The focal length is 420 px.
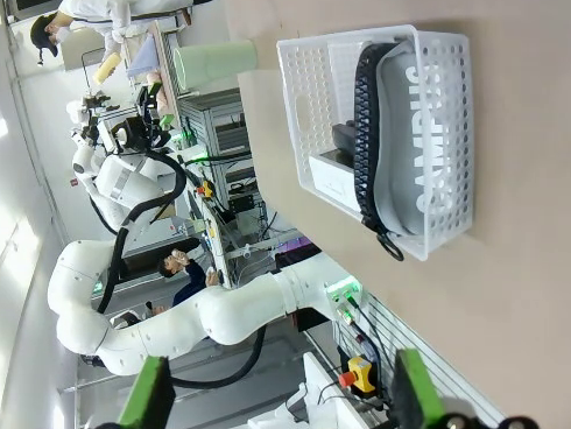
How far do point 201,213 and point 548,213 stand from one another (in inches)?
94.70

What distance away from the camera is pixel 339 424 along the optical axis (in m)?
1.122

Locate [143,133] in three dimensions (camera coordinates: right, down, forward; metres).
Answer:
(-0.328, -0.192, 0.933)

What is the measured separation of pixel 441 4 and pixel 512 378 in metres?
0.395

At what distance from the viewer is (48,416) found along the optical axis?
296.7 cm

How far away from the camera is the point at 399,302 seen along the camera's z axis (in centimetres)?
59.7

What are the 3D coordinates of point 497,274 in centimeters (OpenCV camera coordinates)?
(21.8, 5.9, 39.3)

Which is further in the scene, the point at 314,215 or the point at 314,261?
the point at 314,261

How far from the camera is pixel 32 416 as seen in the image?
8.714 feet

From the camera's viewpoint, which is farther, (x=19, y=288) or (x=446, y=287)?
(x=19, y=288)

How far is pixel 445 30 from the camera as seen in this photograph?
360 mm

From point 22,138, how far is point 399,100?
5467 mm

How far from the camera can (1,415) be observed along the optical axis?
218.7 cm

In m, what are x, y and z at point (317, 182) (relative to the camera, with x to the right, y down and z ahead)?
(0.044, -0.044, 0.575)

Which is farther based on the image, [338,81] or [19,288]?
[19,288]

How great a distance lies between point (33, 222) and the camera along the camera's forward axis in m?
4.332

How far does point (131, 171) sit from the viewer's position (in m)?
1.008

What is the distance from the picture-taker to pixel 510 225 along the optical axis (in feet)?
1.177

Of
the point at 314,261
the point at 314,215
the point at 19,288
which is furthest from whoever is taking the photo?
the point at 19,288

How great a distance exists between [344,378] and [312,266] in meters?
0.339

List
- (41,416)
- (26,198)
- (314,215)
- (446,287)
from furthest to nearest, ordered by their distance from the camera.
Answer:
(26,198), (41,416), (314,215), (446,287)

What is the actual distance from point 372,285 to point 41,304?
421.4cm

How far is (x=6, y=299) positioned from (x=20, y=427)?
1.115 metres
